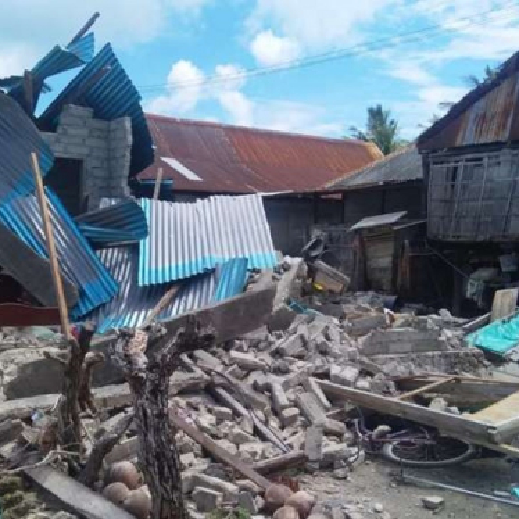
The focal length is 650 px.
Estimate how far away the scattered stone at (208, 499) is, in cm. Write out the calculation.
Endpoints: (190, 497), (222, 497)
True size ~ 25.6 cm
Size in the image = 222 - 190 = 32 px
Distance from the camera = focal length * true size / size in the image = 650 * 25.6 / 32 = 520.0 cm
